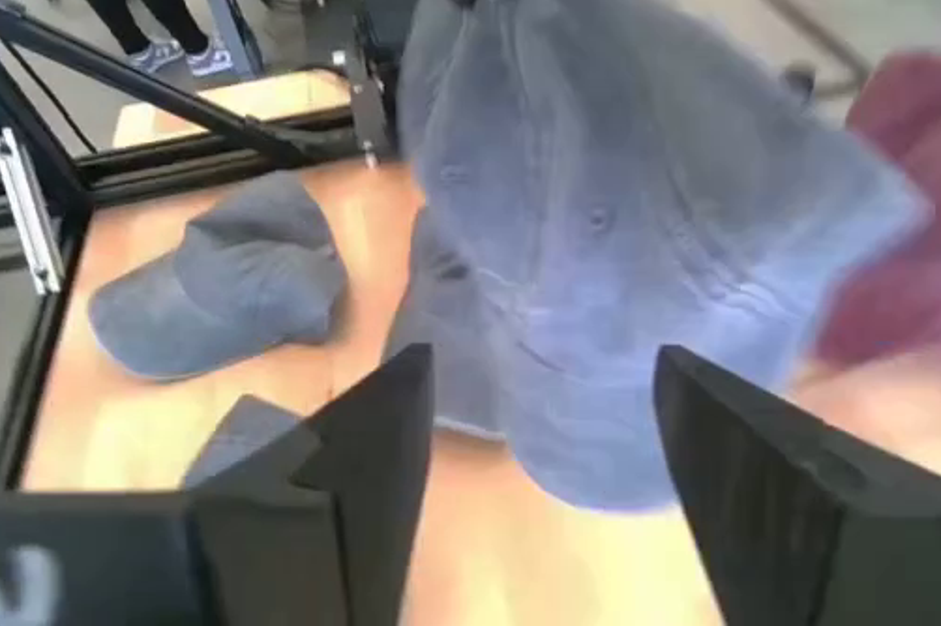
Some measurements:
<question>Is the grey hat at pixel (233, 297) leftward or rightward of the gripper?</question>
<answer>left</answer>
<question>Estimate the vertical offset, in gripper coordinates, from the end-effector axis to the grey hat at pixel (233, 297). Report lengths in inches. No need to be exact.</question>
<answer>5 inches down</answer>
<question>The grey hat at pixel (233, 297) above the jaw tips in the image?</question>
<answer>yes</answer>
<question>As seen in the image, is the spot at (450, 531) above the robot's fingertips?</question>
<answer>no</answer>
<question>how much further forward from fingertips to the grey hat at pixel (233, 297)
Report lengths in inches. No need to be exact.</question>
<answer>14 inches</answer>
